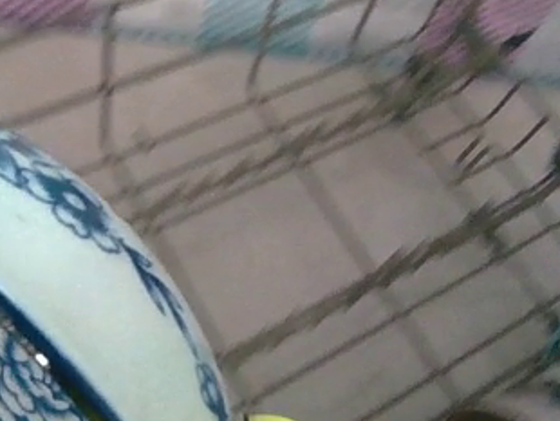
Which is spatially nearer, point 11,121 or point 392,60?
point 11,121

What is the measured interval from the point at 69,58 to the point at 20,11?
2.42 inches

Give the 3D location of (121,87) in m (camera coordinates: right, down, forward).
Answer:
(-0.117, -0.091, 0.513)

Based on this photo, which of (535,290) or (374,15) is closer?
(535,290)

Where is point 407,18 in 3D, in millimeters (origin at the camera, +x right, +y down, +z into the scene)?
(98, -149, 559)

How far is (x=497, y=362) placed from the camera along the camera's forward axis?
0.463 meters

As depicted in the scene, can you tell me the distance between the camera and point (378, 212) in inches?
20.16

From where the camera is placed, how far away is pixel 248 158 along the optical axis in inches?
19.54

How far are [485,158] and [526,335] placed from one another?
0.146 metres

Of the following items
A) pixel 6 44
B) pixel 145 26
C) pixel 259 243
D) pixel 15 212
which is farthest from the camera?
pixel 145 26

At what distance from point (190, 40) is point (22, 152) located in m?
0.502

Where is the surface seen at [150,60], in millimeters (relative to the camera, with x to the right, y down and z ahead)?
(-99, -115, 534)

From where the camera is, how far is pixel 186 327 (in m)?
0.076

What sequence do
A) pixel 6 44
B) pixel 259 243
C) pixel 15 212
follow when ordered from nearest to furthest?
1. pixel 15 212
2. pixel 259 243
3. pixel 6 44

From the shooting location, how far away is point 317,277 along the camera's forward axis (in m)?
0.467

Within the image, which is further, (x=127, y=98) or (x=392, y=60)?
(x=392, y=60)

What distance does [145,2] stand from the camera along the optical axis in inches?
20.88

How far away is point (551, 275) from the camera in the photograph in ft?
1.664

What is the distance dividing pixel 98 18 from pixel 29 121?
110 millimetres

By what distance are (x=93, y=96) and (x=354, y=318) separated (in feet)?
0.783

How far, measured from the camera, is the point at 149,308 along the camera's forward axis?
0.069 meters

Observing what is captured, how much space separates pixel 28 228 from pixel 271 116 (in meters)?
0.466

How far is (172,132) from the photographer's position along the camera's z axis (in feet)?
1.634
